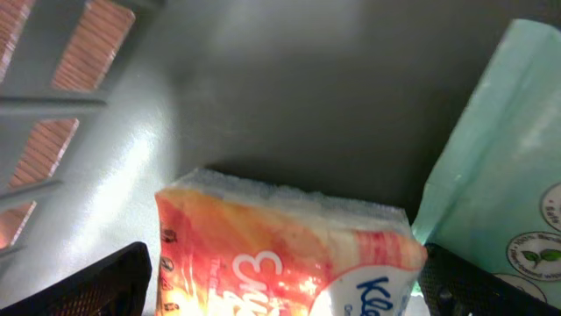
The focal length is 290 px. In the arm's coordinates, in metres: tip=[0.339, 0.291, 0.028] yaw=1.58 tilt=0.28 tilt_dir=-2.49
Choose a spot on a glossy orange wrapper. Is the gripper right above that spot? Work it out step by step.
Glossy orange wrapper: at (275, 250)
Spot straight below the gripper: (279, 259)
Offset right in the image ≈ 0.002 m
Offset up in the image ≈ 0.014 m
Image right, in the arm's axes = (cos(yaw), sin(yaw)) = (cos(1.58), sin(1.58)) = (-0.009, 1.000)
Image up, in the arm's axes = (-sin(yaw), cos(yaw)) = (-1.000, -0.009)
Move = offset right × image right + offset up × image up = 0.002 × (-0.009, 1.000) + 0.014 × (-1.000, -0.009) = (-0.014, 0.002) m
Target = tip + move = (0.339, 0.291) + (-0.014, 0.002) = (0.325, 0.293) m
Length of the move = √((-0.014)² + 0.002²) = 0.014 m
Lined up (within 0.02 m)? 0.014 < 0.02, so yes
